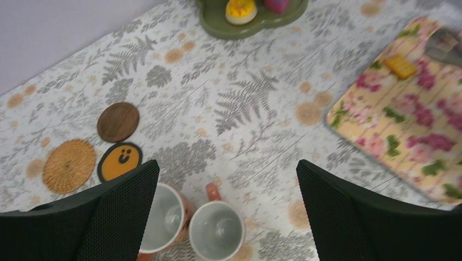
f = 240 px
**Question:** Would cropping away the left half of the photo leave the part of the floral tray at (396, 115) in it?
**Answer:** Yes.

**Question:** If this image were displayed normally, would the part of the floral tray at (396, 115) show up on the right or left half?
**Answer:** Right.

